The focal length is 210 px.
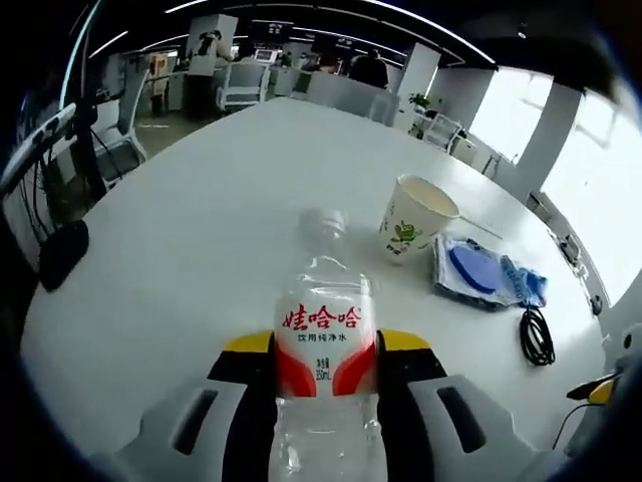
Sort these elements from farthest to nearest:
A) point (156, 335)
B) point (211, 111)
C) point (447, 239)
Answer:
1. point (211, 111)
2. point (447, 239)
3. point (156, 335)

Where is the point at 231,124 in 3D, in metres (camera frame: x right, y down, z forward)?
(-0.228, -0.271, 0.414)

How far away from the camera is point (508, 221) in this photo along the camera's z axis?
487mm

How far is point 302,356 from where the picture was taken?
0.078 m

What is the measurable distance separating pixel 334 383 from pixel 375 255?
0.168 meters

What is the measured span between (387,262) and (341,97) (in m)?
0.881

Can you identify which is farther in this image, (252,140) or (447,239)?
(252,140)

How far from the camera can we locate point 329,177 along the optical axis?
0.323 meters

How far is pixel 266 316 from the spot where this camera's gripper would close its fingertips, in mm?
53

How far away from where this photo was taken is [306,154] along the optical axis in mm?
364

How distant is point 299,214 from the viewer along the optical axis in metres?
0.243

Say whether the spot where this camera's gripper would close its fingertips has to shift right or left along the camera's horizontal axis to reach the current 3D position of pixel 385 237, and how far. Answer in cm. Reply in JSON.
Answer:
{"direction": "right", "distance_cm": 6.4}

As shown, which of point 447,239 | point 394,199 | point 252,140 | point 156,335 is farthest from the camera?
point 252,140

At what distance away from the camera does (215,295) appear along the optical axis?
149 mm

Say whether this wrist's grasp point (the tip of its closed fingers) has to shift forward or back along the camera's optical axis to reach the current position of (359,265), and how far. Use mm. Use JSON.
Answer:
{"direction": "forward", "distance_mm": 87}

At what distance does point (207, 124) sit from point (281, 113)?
103.92 inches

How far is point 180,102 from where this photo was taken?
2.247m

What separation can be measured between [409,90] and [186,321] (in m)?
5.834

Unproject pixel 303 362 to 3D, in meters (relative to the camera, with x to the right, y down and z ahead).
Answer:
(-0.010, 0.051, 0.077)

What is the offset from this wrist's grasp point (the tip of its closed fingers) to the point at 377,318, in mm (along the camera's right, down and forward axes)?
(47, 20, 49)

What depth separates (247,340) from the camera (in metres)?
0.089

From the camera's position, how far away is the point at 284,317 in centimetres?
8.9

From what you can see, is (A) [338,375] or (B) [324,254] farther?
(B) [324,254]

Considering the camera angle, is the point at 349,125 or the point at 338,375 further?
the point at 349,125

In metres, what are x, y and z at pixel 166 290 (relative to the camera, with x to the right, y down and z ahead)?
(-0.135, 0.044, 0.136)

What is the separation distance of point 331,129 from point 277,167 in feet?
0.995

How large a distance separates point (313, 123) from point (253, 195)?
396 mm
